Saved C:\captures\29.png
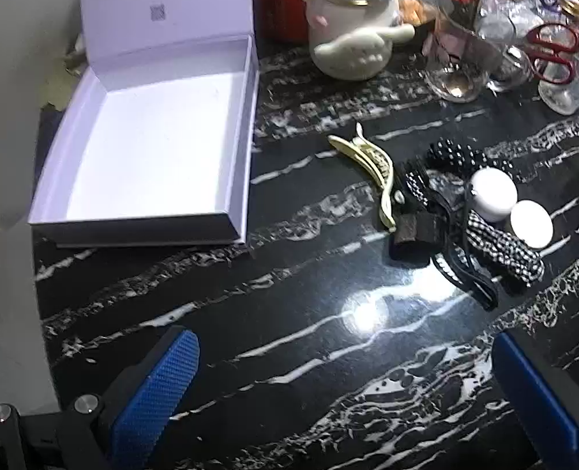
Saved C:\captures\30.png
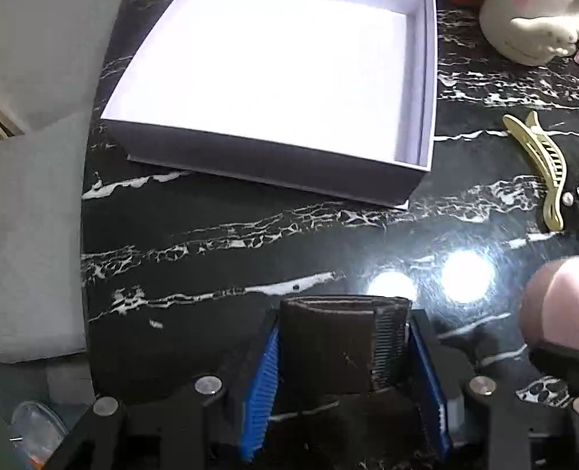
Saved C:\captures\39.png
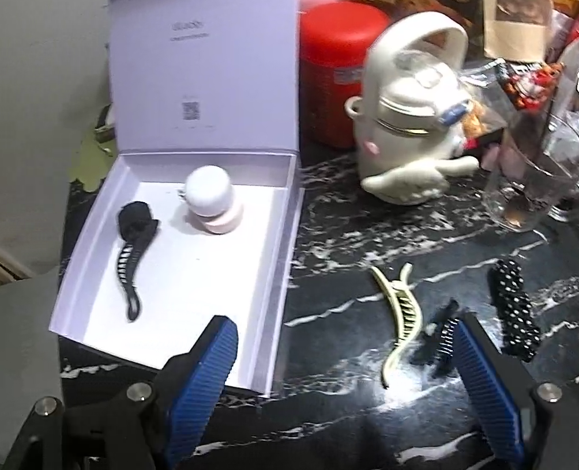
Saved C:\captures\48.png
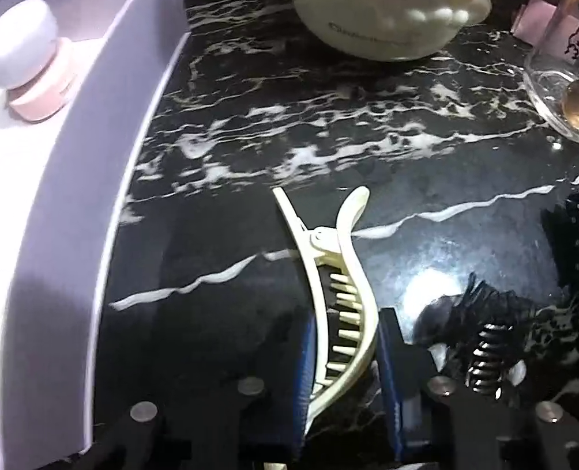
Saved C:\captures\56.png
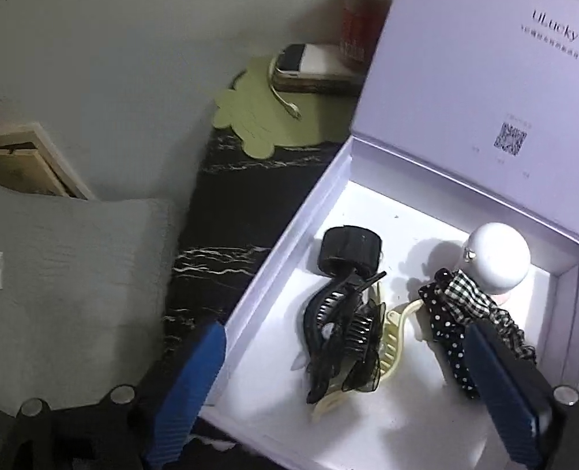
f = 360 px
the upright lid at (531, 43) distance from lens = 16.8 centimeters
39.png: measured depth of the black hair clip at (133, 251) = 36.5 centimeters
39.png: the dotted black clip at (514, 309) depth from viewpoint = 26.9 centimeters
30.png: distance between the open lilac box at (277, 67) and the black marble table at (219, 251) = 16.7 centimeters
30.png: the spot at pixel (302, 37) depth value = 29.8 centimeters
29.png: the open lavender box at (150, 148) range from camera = 37.6 centimeters
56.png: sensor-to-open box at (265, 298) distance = 23.8 centimeters
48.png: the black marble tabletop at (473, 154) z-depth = 15.4 centimeters
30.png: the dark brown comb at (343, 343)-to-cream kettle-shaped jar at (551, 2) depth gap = 9.7 centimeters
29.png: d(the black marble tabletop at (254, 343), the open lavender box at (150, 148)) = 24.4 centimeters
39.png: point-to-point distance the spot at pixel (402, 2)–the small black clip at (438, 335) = 34.3 centimeters
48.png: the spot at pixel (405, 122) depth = 16.0 centimeters
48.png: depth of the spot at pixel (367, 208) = 14.7 centimeters
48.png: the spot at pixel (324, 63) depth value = 17.2 centimeters
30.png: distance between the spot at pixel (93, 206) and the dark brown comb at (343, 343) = 25.0 centimeters
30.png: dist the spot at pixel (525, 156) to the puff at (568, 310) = 20.2 centimeters
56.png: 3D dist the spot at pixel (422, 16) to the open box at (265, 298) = 22.4 centimeters
